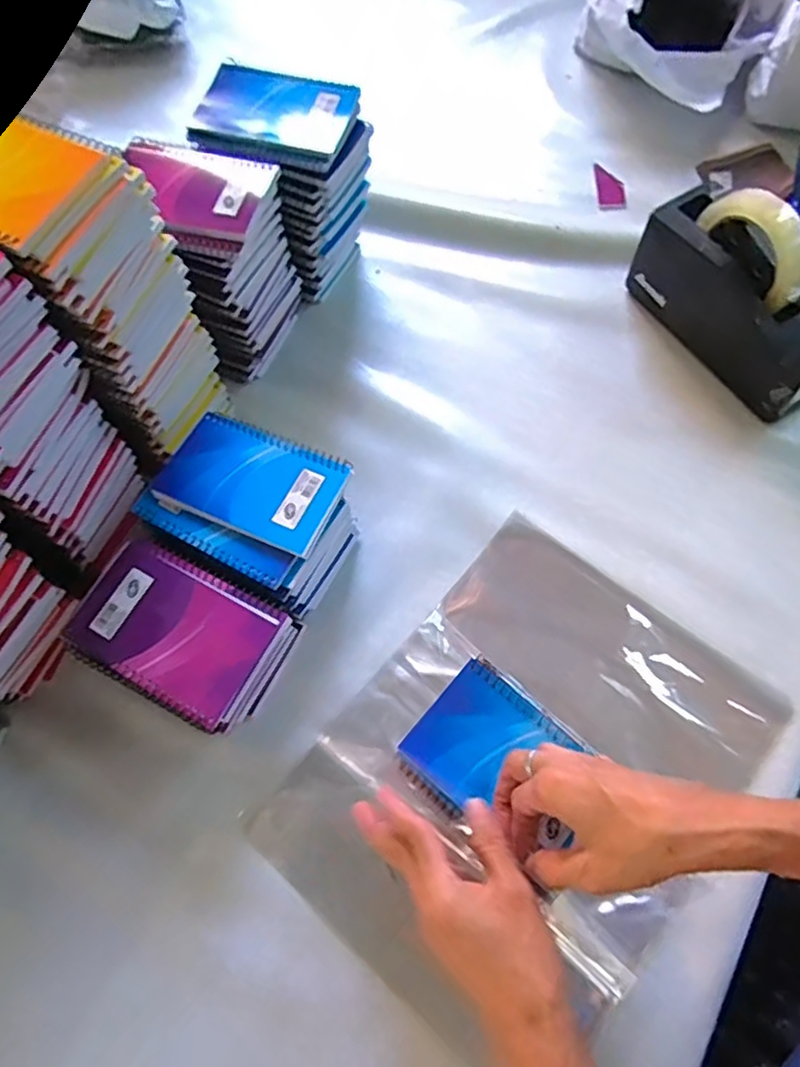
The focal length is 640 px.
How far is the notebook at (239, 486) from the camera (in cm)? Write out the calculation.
Endpoints: (173, 454), (329, 517)
True size ≈ 12.8 cm
Size in the image = √((329 − 173)² + (517 − 454)²) = 168 px
Depth = focal length × true size / size in the image = 640 × 12.8 / 168 = 48.8 cm
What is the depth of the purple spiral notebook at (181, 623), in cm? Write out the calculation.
Endpoints: (94, 584), (266, 686)
True size ≈ 14.0 cm
Size in the image = √((266 − 94)² + (686 − 584)²) = 200 px
Depth = focal length × true size / size in the image = 640 × 14.0 / 200 = 44.8 cm
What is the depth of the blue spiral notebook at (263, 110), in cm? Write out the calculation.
Endpoints: (198, 103), (350, 131)
True size ≈ 13.1 cm
Size in the image = √((350 − 198)² + (131 − 103)²) = 155 px
Depth = focal length × true size / size in the image = 640 × 13.1 / 155 = 54.1 cm
